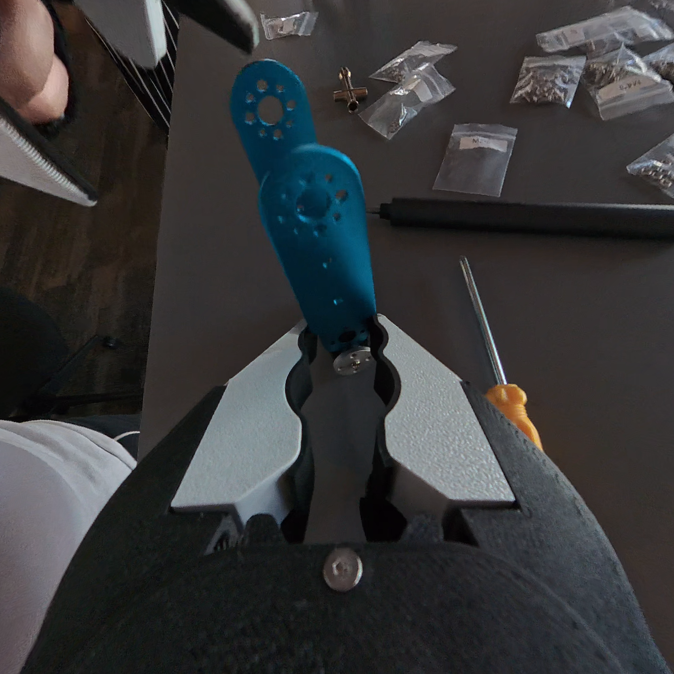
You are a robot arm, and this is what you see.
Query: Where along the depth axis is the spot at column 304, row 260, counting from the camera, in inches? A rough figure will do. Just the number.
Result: 4
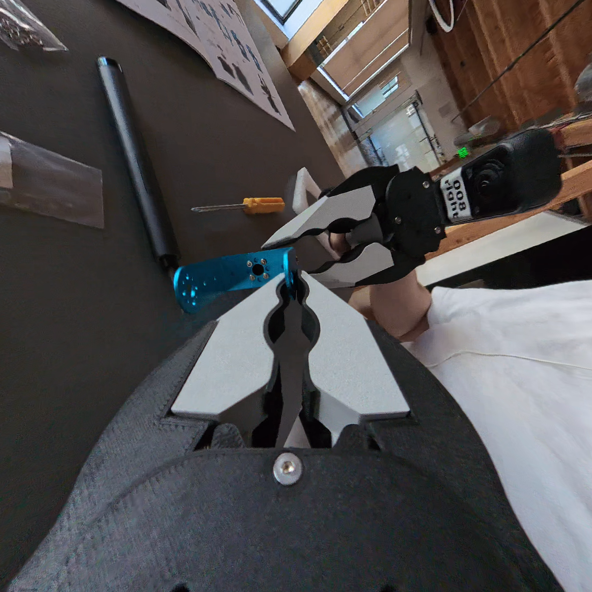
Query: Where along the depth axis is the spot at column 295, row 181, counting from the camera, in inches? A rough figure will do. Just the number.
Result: 16
